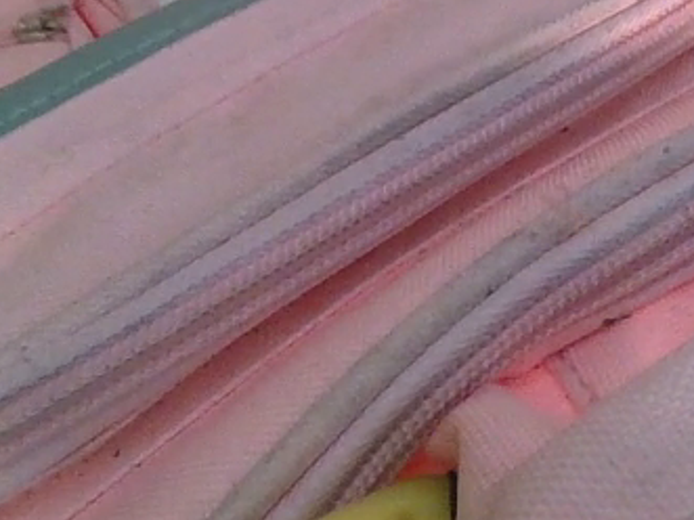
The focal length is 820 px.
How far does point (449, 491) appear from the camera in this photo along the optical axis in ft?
0.276

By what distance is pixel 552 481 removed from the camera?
2.62 inches

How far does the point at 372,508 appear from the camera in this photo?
0.273 ft

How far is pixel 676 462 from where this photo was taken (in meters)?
0.064

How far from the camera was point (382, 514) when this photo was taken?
8.2 cm

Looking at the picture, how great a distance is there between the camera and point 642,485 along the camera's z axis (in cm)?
6.3

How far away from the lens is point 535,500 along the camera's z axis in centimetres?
6.6
